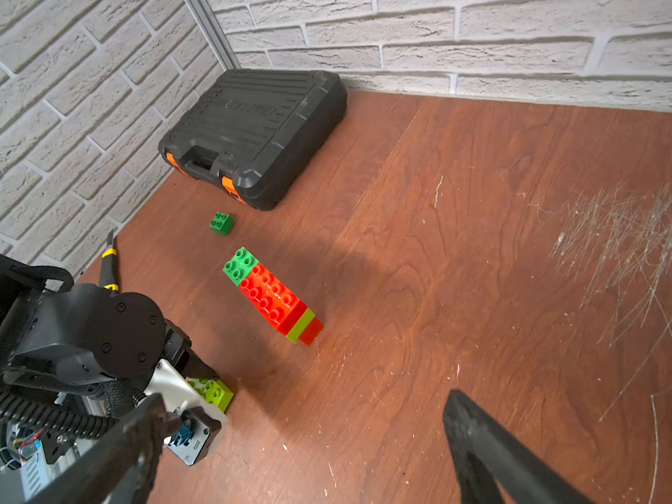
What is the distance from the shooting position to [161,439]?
88mm

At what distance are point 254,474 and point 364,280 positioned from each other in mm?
243

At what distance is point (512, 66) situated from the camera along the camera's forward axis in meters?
0.430

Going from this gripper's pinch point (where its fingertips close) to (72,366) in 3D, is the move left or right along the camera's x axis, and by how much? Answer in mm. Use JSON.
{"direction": "left", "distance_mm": 165}

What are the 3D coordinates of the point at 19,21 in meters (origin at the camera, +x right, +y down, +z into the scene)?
(-0.569, -0.387, 0.439)

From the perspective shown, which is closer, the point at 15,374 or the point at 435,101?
the point at 15,374

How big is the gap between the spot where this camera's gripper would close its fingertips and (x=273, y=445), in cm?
27.5

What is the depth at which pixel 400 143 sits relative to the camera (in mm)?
479

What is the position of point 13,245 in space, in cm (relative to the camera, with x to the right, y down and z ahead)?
(-68.4, -1.2, 52.6)

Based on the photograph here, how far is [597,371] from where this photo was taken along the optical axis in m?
0.277

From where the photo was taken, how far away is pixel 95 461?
6.2 cm

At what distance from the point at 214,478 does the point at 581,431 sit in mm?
362

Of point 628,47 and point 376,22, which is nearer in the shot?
point 628,47

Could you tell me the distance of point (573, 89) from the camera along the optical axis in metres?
0.415

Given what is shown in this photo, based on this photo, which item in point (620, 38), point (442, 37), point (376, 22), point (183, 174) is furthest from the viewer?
point (183, 174)

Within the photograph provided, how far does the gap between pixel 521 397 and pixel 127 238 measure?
722 millimetres

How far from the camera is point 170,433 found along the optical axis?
0.208m

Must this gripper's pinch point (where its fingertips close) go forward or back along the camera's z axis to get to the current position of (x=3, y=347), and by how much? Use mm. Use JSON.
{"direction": "forward", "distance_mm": 58}

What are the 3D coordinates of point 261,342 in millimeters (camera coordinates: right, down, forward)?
(-104, 115, 379)

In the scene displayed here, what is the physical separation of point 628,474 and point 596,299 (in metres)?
0.132

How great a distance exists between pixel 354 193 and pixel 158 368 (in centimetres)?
34.2

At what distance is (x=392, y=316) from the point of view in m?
0.347

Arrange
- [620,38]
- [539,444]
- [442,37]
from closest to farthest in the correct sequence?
[539,444] → [620,38] → [442,37]

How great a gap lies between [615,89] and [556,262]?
24.4 cm

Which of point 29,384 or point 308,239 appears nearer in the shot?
point 29,384

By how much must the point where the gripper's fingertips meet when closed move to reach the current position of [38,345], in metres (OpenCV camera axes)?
(-0.174, 0.005, 0.061)

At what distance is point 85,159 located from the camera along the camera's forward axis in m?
0.581
